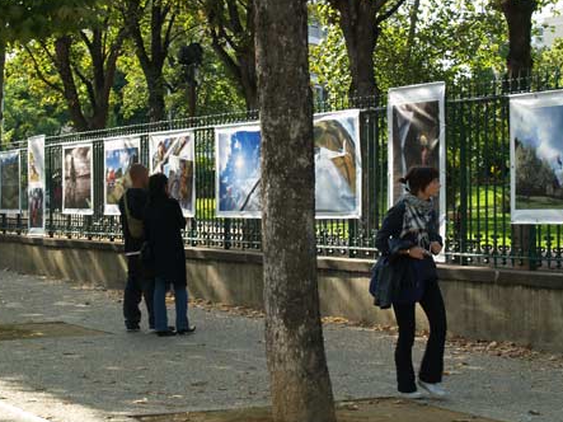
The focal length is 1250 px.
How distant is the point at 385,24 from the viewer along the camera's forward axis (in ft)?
124

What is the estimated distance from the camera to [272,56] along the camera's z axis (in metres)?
8.02

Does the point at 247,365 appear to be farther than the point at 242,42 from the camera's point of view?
No

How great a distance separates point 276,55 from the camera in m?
8.01

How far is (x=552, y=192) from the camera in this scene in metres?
12.0

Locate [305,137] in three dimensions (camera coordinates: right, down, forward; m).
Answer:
(0.15, -0.47, 8.01)

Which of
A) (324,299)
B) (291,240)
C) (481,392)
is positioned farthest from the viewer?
(324,299)

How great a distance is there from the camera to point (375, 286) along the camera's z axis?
30.6 ft

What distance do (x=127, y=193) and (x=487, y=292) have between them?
4.20 meters

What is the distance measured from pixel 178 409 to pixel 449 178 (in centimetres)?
549

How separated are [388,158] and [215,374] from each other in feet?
15.0

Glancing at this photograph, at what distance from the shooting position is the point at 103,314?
53.2 ft

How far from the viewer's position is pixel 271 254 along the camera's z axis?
8045 mm

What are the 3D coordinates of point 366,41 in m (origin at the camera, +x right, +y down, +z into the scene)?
(1.52, -3.03, 22.33)

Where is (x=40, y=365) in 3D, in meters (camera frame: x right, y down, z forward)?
(-2.18, 1.40, 11.25)

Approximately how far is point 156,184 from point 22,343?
2235mm

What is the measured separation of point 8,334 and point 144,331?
151cm

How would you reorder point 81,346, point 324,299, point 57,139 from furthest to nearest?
point 57,139, point 324,299, point 81,346

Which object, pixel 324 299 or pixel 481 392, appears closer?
pixel 481 392

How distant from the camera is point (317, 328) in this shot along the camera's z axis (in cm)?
800

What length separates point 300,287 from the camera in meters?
7.97

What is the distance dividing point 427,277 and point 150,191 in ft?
16.8

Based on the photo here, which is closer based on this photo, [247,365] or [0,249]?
[247,365]
